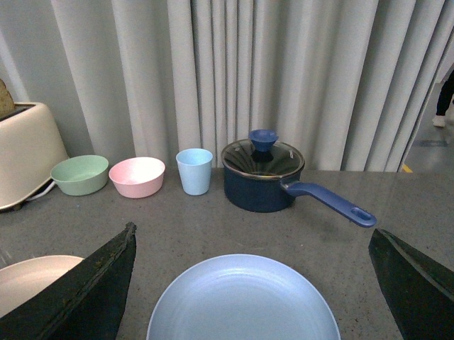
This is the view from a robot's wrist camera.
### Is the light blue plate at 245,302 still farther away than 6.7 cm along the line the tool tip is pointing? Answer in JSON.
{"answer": true}

